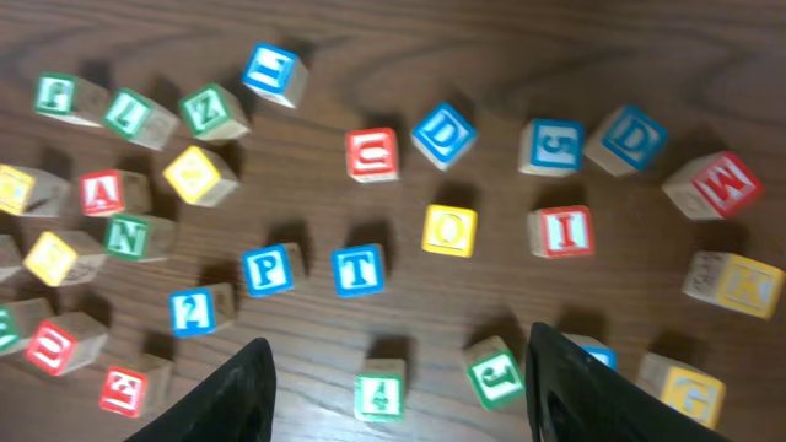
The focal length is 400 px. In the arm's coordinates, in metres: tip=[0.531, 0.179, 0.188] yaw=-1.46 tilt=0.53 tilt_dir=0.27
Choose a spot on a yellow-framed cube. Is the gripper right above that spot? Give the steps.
Yellow-framed cube: pixel (448, 230)
Spot straight below the gripper: (415, 293)
Gap right in the image: about 0.022 m
Gap up in the image: about 0.043 m
Image right, in the arm's axes = (cos(yaw), sin(yaw)) = (cos(-1.46), sin(-1.46)) = (0.111, -0.994)
Image up, in the arm's axes = (-sin(yaw), cos(yaw)) = (0.994, 0.111)
Move = gap right * image right + gap up * image up = 0.022 * (0.111, -0.994) + 0.043 * (0.994, 0.111) = (0.045, -0.017) m
Goal = tip + move = (0.531, 0.179) + (0.045, -0.017) = (0.576, 0.162) m
Distance to move = sqrt(0.045^2 + (-0.017)^2) = 0.048 m
Lined up (within 0.02 m)? 0.048 >= 0.02, so no
